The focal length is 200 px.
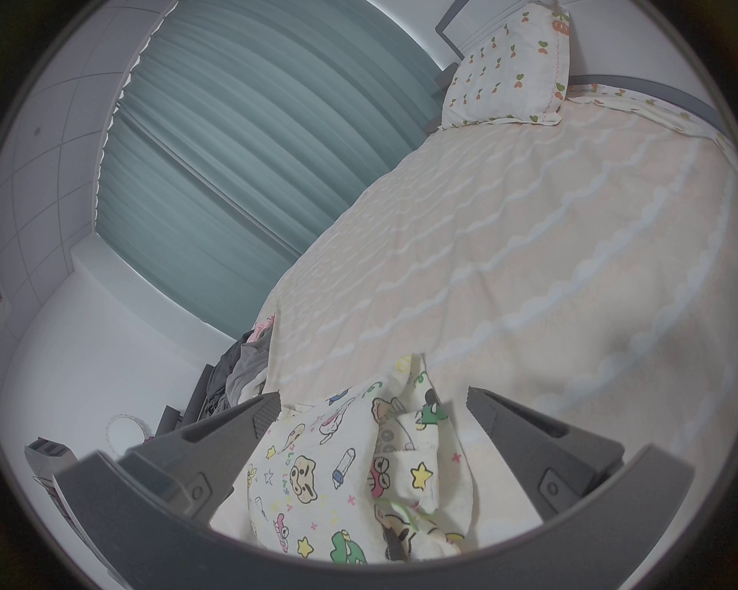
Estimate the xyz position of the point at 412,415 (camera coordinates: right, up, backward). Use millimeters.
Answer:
(37, -101, -150)

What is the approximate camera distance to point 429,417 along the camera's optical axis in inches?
5.50

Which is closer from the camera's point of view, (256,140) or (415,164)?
(415,164)

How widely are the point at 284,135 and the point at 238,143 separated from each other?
13.49 inches

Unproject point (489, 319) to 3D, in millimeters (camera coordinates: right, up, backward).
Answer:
(113, -22, -168)

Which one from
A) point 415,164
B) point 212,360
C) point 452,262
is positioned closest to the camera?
point 452,262

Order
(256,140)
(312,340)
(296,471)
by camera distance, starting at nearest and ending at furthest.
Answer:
(296,471) → (312,340) → (256,140)

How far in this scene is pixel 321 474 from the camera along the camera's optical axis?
13.7 cm

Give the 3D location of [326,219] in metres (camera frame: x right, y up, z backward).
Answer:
(-0.321, 0.575, -1.433)

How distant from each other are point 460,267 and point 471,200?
14.9 centimetres

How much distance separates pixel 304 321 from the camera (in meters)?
0.527

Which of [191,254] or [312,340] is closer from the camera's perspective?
[312,340]

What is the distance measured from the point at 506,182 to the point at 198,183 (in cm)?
190.7

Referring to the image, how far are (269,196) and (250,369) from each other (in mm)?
1287

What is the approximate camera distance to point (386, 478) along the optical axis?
12.3 centimetres

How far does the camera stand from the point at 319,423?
190 mm

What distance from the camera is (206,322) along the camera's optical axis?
2051 millimetres

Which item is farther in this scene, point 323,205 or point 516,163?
point 323,205

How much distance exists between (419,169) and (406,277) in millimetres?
508

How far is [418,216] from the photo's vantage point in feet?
1.291

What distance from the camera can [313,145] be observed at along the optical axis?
109.3cm

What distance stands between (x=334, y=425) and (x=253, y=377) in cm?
43.3

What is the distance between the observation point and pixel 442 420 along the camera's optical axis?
0.142 metres
